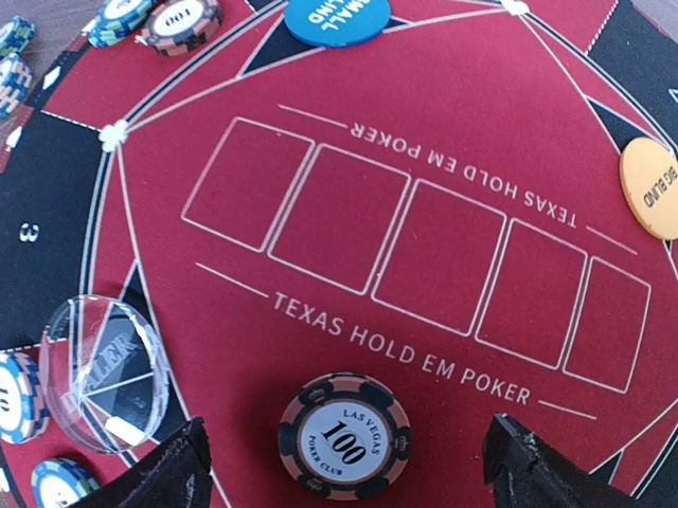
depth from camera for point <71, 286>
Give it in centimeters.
11.9 centimeters
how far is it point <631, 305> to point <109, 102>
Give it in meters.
0.248 meters
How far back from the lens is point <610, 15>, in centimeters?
14.5 centimeters
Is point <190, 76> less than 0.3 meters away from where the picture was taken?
yes
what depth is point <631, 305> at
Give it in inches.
4.3 inches
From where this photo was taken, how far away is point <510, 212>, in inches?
4.7 inches
